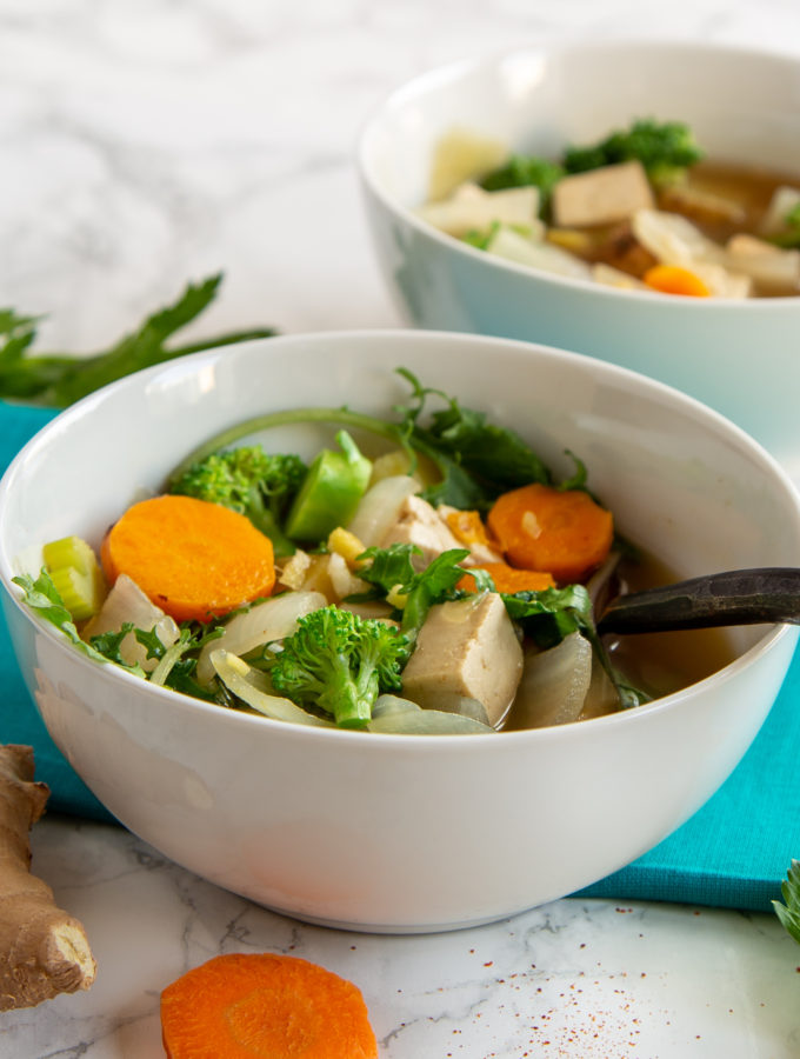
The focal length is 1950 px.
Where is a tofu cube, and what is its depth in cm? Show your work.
Position in the image: (466, 657)
Opposite edges: (421, 706), (506, 611)
Size in pixels = √((506 - 421)² + (706 - 611)²) = 127 px
Actual size ≈ 2.4 cm
Distance from the camera = focal length × actual size / size in pixels = 1950 × 2.4 / 127 = 36.9 cm
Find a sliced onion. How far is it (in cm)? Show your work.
Position in the image: (260, 626)
Opposite edges: (198, 664), (320, 592)
Size in pixels = √((320 - 198)² + (664 - 592)²) = 142 px
Actual size ≈ 2.7 cm
Distance from the camera = focal length × actual size / size in pixels = 1950 × 2.7 / 142 = 37.1 cm
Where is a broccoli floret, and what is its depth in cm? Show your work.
Position in the image: (340, 664)
Opposite edges: (270, 671), (407, 657)
Size in pixels = √((407 - 270)² + (671 - 657)²) = 138 px
Actual size ≈ 2.5 cm
Distance from the camera = focal length × actual size / size in pixels = 1950 × 2.5 / 138 = 35.3 cm
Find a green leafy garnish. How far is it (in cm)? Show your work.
Position in the image: (442, 443)
Opposite edges: (195, 450), (541, 460)
Size in pixels = √((541 - 195)² + (460 - 450)²) = 346 px
Actual size ≈ 7.5 cm
Distance from the camera = focal length × actual size / size in pixels = 1950 × 7.5 / 346 = 42.3 cm
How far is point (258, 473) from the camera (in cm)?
41.4
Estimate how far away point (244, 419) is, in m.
0.424
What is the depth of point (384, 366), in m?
0.424
